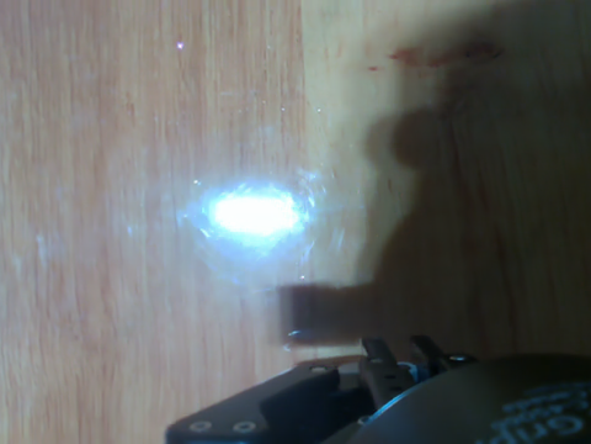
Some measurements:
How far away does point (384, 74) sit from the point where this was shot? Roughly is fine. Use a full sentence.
Along the camera's viewing axis, point (384, 74) is 0.26 meters out.
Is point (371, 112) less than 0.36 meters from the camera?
Yes
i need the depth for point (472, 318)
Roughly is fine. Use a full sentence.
The depth of point (472, 318) is 0.26 meters.
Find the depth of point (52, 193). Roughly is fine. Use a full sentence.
Point (52, 193) sits 0.27 meters from the camera.
